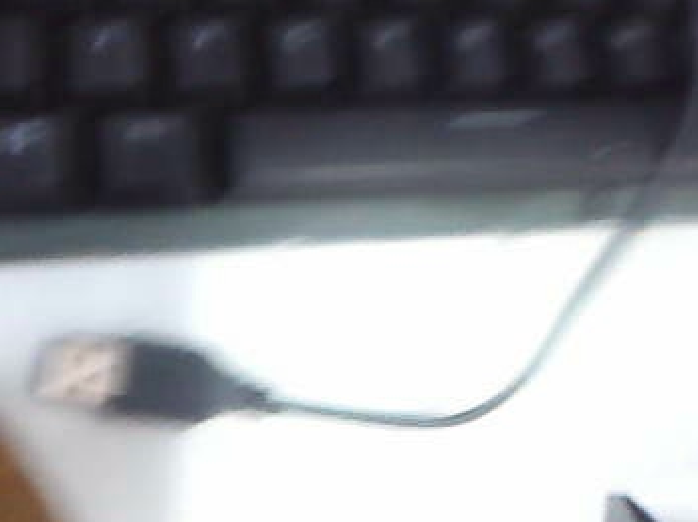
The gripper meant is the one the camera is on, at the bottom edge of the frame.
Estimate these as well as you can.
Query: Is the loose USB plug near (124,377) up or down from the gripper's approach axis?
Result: Down
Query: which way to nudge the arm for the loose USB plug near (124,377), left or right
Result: Left
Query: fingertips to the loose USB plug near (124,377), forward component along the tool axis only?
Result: 2.9in
